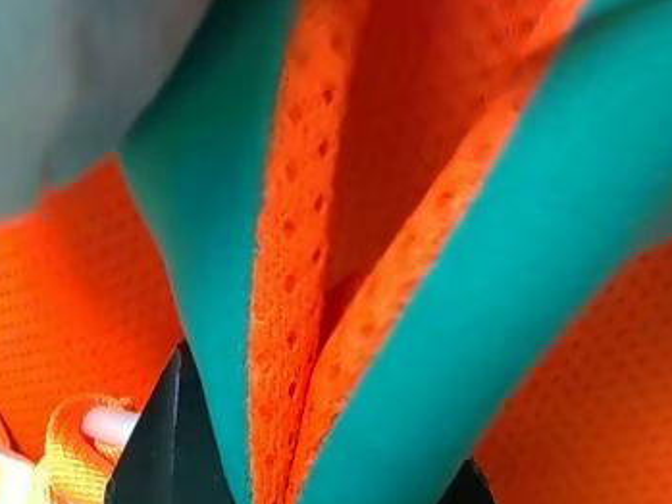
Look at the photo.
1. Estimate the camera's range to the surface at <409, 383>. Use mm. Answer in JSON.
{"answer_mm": 72}
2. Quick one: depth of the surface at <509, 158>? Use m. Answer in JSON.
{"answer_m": 0.070}
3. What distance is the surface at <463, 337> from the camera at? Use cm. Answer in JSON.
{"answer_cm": 7.1}
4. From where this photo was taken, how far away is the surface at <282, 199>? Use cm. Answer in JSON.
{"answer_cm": 7.5}
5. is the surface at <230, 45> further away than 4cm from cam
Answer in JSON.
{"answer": true}
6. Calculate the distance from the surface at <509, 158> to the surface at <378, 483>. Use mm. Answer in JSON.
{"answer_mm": 33}
